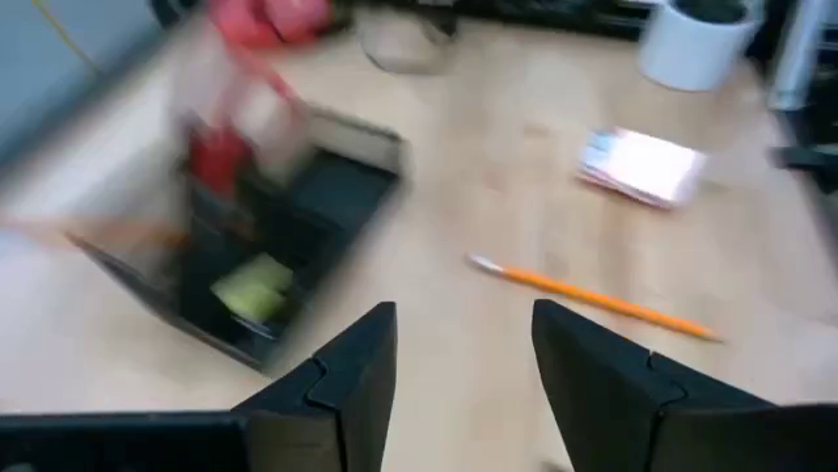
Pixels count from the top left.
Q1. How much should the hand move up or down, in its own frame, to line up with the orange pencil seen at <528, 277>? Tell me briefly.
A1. You'd move 3.2 inches down.

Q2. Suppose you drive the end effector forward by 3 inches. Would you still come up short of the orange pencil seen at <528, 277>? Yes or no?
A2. Yes.

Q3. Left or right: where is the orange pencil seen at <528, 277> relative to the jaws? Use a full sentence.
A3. In this image, the orange pencil seen at <528, 277> sits on the gripper's right.

